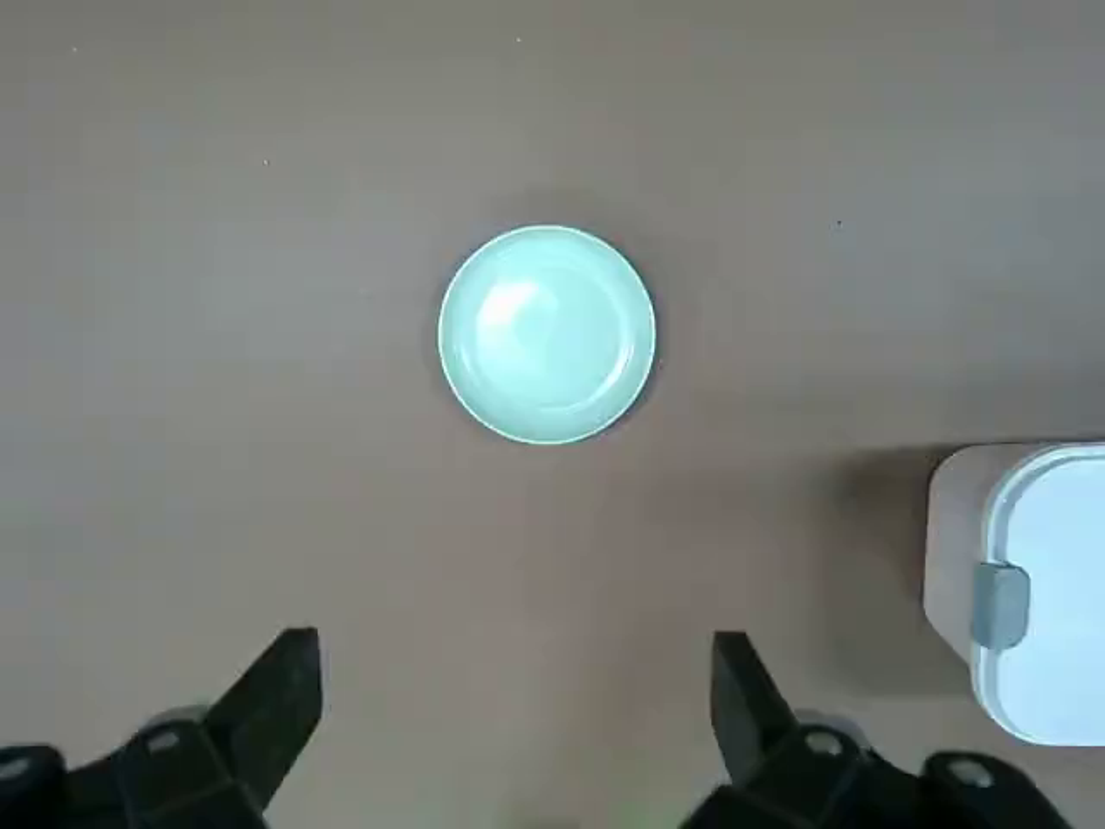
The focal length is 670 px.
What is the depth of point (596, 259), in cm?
61.3
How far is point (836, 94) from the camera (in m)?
0.602
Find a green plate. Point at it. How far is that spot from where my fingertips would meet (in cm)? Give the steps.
Where the fingertips would meet: pixel (520, 641), depth ≈ 15.6 cm
Green plate: pixel (546, 327), depth ≈ 63.2 cm
Forward = object depth − fingertip depth = 63.2 − 15.6 = 47.6 cm
Right of the fingertips ≈ 0.0 cm
Down from the fingertips ≈ -14.2 cm
Straight-line distance = √(forward² + right² + down²) = √(47.6² + 0.0² + (-14.2)²) = 49.7 cm
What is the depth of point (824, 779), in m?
0.088
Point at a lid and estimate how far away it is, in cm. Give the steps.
Pixel: (1038, 665)
Edge pixels: (1038, 455), (1038, 741)
Apparent span = 741 − 455 = 286 px
Physical span ≈ 22.8 cm
Distance from the camera = focal length × physical span / apparent span = 670 × 22.8 / 286 = 53.4 cm
